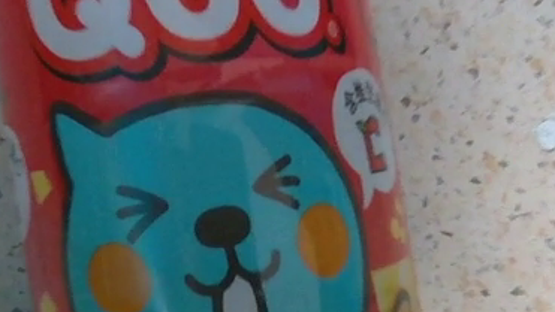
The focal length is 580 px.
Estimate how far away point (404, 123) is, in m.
0.139
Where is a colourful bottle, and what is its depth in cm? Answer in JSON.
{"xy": [219, 247], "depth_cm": 6.8}
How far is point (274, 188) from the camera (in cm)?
6.9
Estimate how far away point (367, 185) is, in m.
0.076
